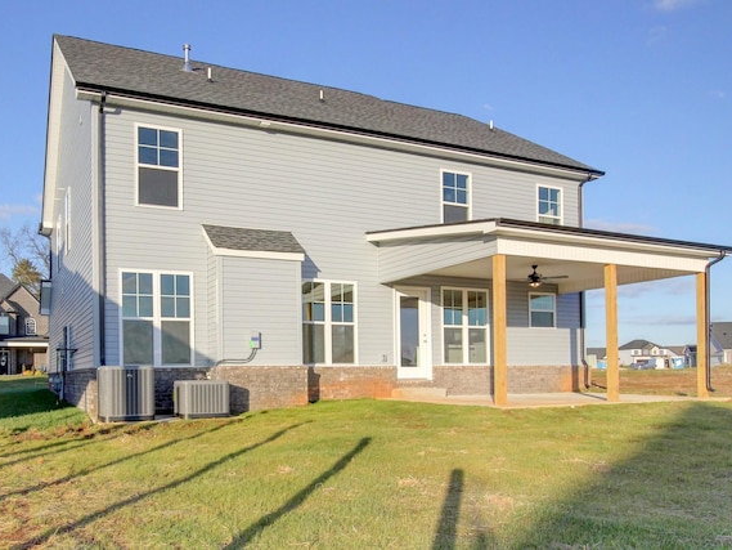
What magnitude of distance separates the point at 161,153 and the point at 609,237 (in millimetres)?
8970

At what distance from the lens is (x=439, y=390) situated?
53.8ft

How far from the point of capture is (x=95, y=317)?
43.9ft

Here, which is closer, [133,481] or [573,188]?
[133,481]

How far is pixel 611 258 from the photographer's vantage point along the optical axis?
15.0m

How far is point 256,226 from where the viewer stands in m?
15.4

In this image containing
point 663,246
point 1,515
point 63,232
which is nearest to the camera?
point 1,515

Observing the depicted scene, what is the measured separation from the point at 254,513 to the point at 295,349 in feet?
27.1

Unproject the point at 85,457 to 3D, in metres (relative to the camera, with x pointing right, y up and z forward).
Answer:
(-3.56, -2.32, 9.43)

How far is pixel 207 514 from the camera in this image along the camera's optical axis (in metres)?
6.26

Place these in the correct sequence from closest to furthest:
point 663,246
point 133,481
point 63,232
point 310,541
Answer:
point 310,541 → point 133,481 → point 663,246 → point 63,232

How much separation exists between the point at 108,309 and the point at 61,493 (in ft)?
21.7

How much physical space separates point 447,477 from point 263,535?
273 centimetres

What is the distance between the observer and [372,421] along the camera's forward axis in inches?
475

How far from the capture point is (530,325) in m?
18.8

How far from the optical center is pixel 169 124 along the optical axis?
1448 cm

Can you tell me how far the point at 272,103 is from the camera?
1629 cm

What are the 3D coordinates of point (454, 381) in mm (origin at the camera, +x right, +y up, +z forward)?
(2100, -2523, 17449)

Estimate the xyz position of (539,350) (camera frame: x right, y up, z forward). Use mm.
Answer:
(4448, -1943, 18880)

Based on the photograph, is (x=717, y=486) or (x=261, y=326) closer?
(x=717, y=486)

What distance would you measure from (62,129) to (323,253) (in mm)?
8256

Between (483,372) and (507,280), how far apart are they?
2.42 m
